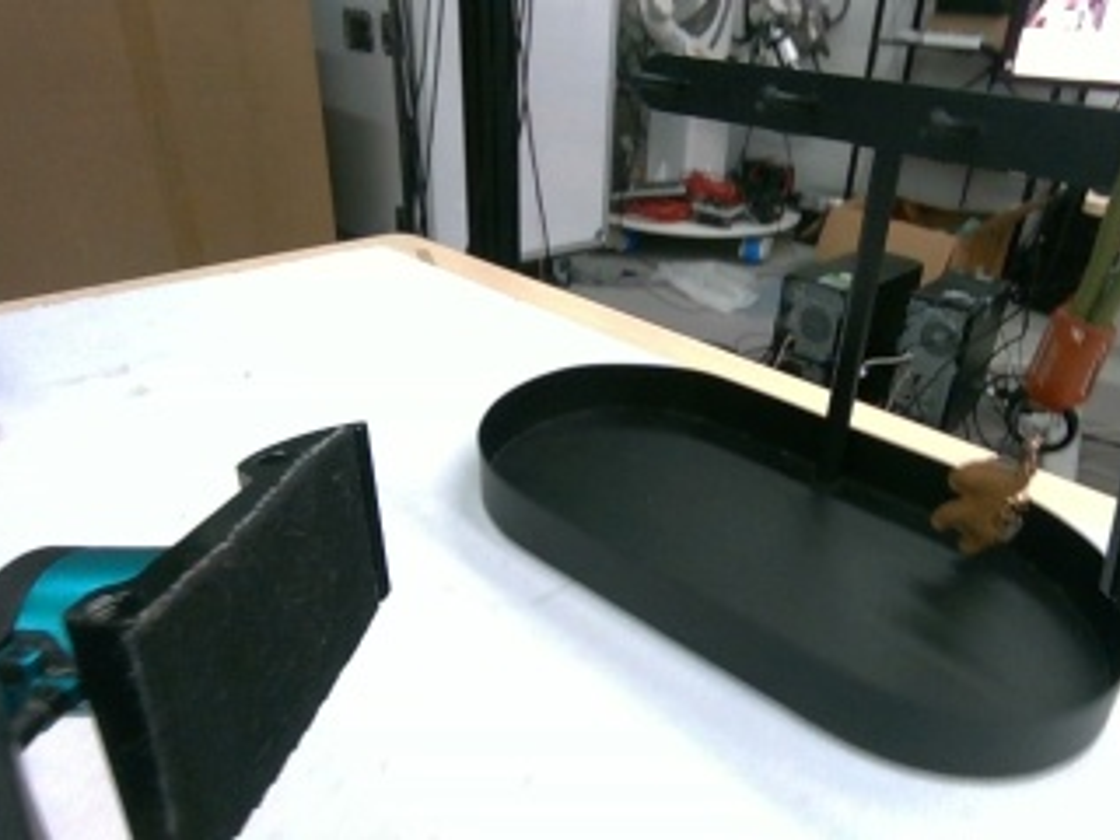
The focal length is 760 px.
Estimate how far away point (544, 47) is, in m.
2.288
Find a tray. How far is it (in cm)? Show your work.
Position in the image: (946, 656)
Endpoints: (486, 413), (1112, 704)
Size in pixels = sqrt((1112 - 486)**2 + (704 - 413)**2) = 690 px
Actual size ~ 28.7 cm
Distance from the camera = focal length * actual size / size in pixels = 760 * 28.7 / 690 = 31.6 cm
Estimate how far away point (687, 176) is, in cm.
320.7
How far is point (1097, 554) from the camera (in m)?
0.309
